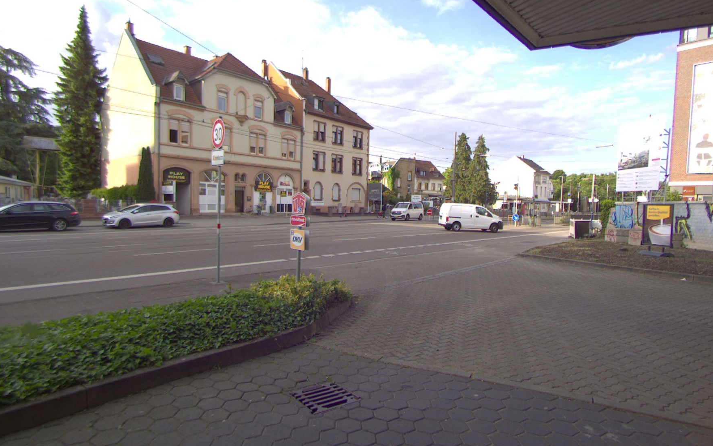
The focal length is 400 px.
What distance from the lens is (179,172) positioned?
113ft

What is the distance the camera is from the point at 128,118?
34898mm

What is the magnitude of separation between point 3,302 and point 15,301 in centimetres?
17

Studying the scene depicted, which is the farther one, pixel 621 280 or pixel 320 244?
pixel 320 244

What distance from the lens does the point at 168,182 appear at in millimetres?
31347

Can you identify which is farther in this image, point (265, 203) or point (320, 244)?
point (265, 203)

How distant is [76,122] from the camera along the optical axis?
38.9 m

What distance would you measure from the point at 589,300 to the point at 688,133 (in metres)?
35.3

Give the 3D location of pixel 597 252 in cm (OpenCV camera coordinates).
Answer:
(740, 87, 1237)

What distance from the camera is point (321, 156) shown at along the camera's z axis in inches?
1867

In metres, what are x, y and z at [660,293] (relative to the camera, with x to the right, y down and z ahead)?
(5.56, 1.23, 7.35)

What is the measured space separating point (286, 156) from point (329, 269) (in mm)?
34085

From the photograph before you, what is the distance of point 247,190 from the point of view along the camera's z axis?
129ft

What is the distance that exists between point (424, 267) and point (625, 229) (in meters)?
12.0

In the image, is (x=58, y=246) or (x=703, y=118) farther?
(x=703, y=118)

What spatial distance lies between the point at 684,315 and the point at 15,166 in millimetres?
71064

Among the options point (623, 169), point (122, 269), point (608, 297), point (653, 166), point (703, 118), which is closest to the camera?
point (608, 297)

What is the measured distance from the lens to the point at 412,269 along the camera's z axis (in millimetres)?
10843

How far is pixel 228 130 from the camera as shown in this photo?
37586 mm

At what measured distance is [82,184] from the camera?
39.3 m

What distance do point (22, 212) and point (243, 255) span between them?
1529 cm

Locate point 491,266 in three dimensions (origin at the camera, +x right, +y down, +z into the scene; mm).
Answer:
(3797, 1167, 11276)

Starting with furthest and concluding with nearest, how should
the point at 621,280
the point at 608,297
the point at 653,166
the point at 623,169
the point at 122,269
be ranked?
1. the point at 623,169
2. the point at 653,166
3. the point at 122,269
4. the point at 621,280
5. the point at 608,297
